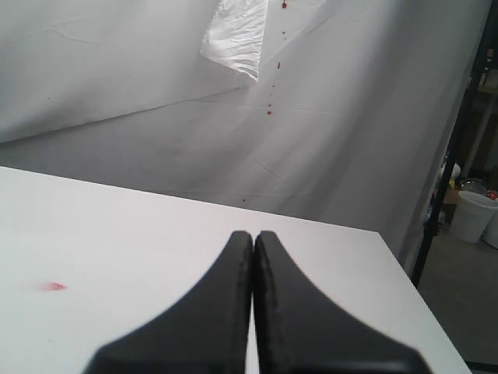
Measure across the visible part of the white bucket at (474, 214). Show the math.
Real span ~ 25.0 cm
Edge pixels: (468, 242), (480, 194)
Apparent span = sqrt((480 - 468)**2 + (242 - 194)**2) = 49 px
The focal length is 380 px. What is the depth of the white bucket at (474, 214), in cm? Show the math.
Distance from the camera = focal length * real span / apparent span = 380 * 25.0 / 49 = 193.9 cm
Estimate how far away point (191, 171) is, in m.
0.979
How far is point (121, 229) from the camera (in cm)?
56.3
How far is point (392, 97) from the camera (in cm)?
94.8
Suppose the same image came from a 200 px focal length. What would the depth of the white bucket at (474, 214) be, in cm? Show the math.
Distance from the camera = focal length * real span / apparent span = 200 * 25.0 / 49 = 102.0 cm
